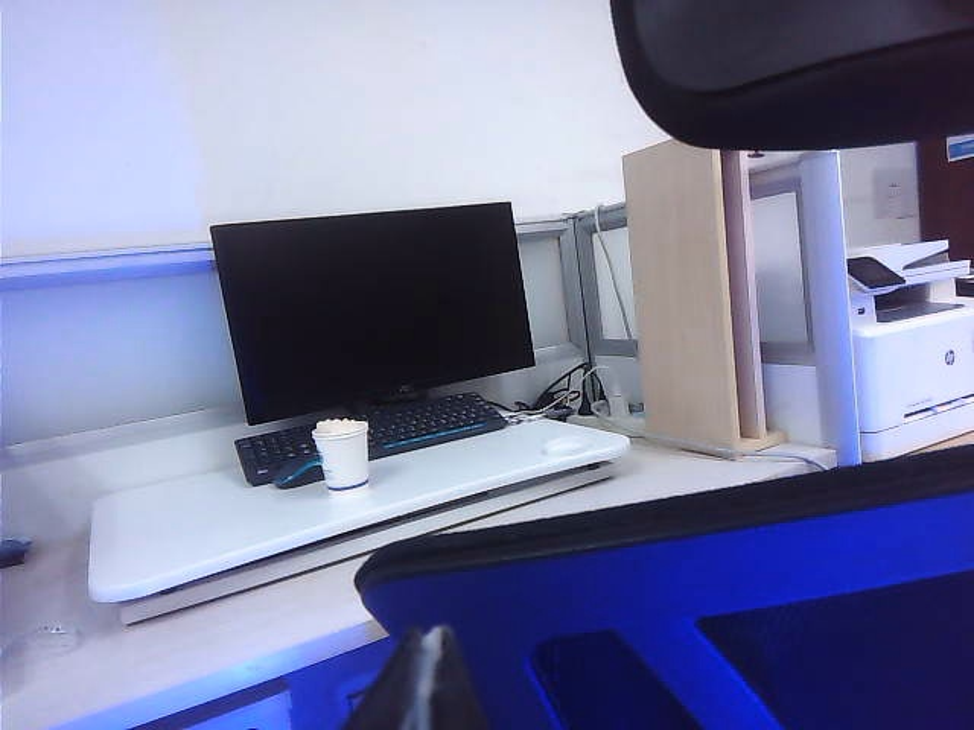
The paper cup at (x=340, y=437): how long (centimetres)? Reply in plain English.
The estimated length of the paper cup at (x=340, y=437) is 9.3 centimetres.

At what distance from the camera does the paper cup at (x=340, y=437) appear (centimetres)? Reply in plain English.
The distance from the camera to the paper cup at (x=340, y=437) is 90.2 centimetres.

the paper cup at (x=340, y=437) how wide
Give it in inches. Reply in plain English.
For the paper cup at (x=340, y=437), the width is 2.4 inches.

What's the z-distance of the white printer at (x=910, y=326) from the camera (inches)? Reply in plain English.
The camera is separated from the white printer at (x=910, y=326) by 41.2 inches.

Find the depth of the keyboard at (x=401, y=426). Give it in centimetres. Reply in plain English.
From the viewpoint of this photo, the keyboard at (x=401, y=426) is 114.3 centimetres away.

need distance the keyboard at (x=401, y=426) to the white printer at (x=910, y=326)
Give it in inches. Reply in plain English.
Taking depth into account, the keyboard at (x=401, y=426) and the white printer at (x=910, y=326) are 31.7 inches apart.

